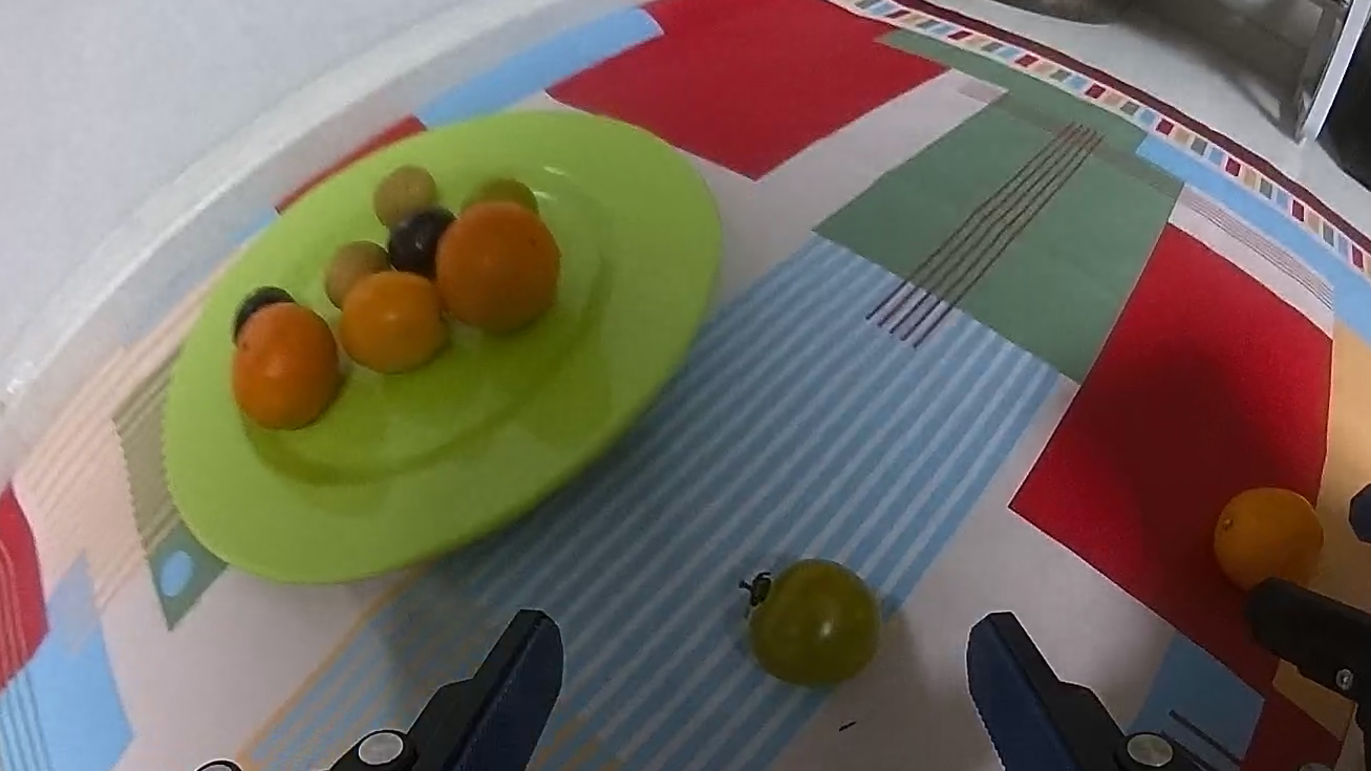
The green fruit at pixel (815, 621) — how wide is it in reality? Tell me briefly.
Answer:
Maybe 3 cm.
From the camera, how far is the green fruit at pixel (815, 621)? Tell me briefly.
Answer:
Maybe 13 cm.
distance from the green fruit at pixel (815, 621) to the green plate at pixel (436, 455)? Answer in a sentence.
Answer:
They're about 11 cm apart.
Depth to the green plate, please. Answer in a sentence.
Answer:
I'd say 16 cm.
